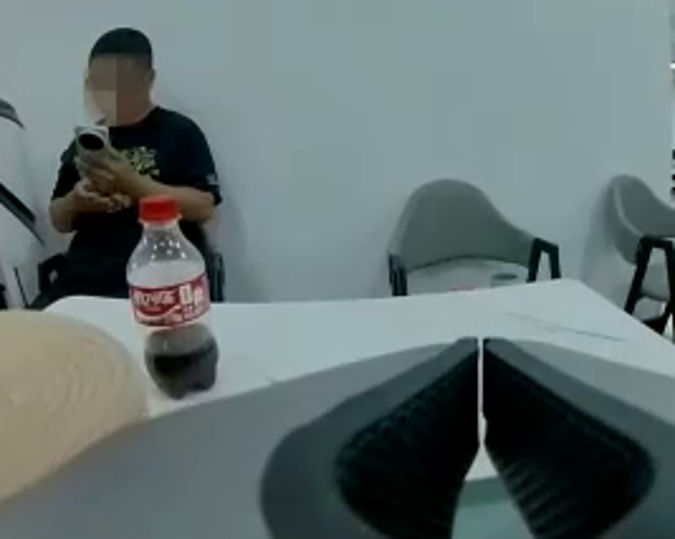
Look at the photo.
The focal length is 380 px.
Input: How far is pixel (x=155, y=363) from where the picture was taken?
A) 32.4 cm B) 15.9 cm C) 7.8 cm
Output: A
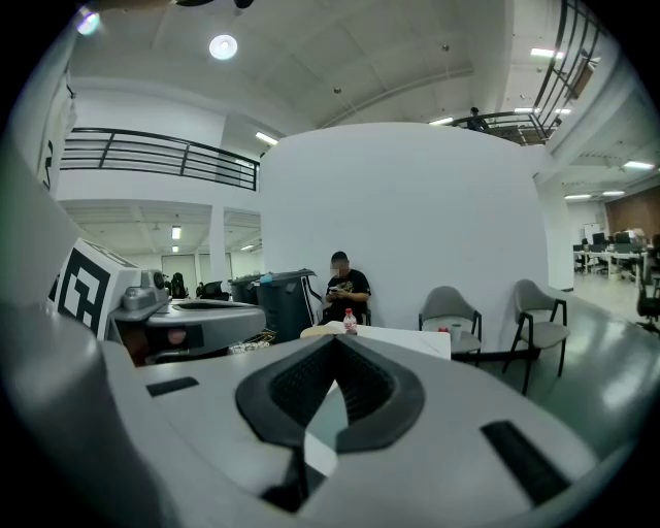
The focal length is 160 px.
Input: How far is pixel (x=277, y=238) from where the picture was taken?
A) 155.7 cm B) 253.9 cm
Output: B
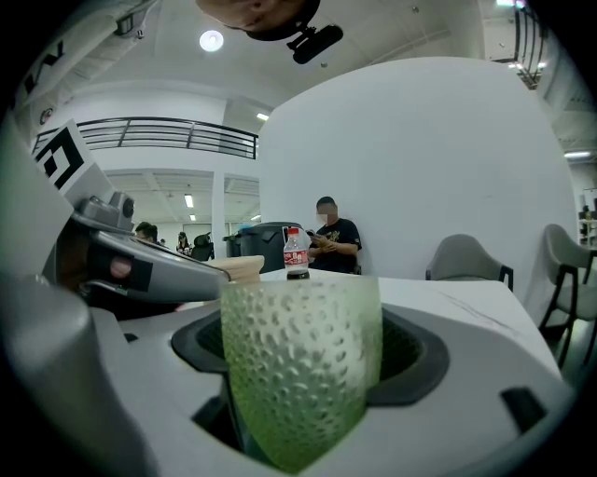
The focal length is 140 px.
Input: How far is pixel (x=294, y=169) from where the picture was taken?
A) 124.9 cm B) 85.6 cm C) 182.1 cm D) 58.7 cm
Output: C
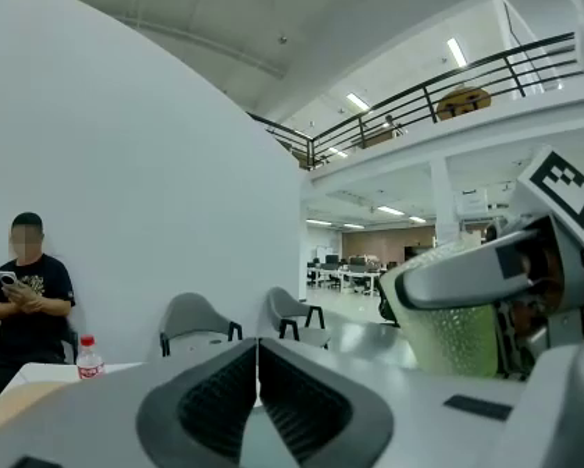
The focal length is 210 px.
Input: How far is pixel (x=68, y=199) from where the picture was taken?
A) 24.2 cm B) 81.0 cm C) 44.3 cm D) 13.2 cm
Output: B
